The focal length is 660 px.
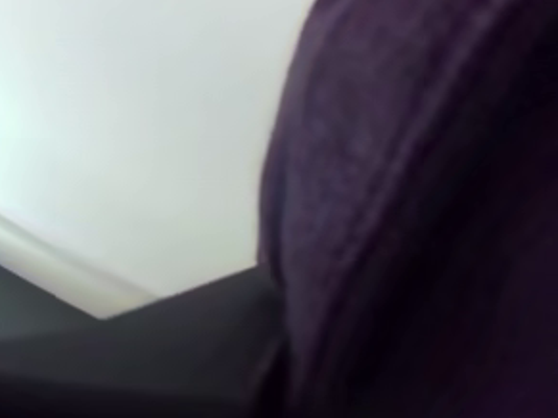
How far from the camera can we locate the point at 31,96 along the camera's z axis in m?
0.730

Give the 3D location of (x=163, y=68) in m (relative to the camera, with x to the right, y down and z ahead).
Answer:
(-0.105, -0.124, 0.578)

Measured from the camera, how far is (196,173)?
0.754 metres

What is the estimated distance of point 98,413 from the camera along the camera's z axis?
4.3cm

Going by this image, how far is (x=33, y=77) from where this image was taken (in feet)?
2.263

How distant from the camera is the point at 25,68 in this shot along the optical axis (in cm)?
67.5

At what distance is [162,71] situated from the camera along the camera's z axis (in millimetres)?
587

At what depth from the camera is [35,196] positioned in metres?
1.072

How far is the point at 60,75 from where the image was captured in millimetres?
661

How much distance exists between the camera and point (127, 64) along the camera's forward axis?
1.956 feet
